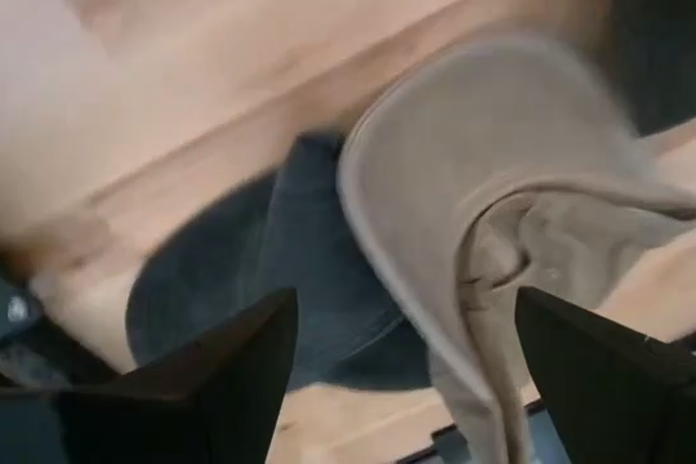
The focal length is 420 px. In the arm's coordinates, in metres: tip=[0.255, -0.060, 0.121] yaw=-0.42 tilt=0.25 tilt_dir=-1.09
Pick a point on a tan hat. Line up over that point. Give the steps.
Tan hat: pixel (498, 169)
Where the gripper would land: (356, 184)
Error right in the image ≈ 0.081 m
Error up in the image ≈ -0.008 m, after correcting for the viewing angle (in raw pixels, the point is above the landing spot)
Image right, in the arm's axes = (cos(yaw), sin(yaw)) = (cos(-0.42), sin(-0.42)) = (0.913, -0.408)
Image up, in the arm's axes = (-sin(yaw), cos(yaw)) = (0.408, 0.913)
Move = error right * image right + error up * image up = 0.081 * (0.913, -0.408) + (-0.008) * (0.408, 0.913) = (0.071, -0.040) m
New position = tip + move = (0.255, -0.060) + (0.071, -0.040) = (0.326, -0.100) m
Length of the move = sqrt(0.071^2 + (-0.040)^2) = 0.081 m
Lined up before moving (within 0.02 m)? 0.081 >= 0.02, so no
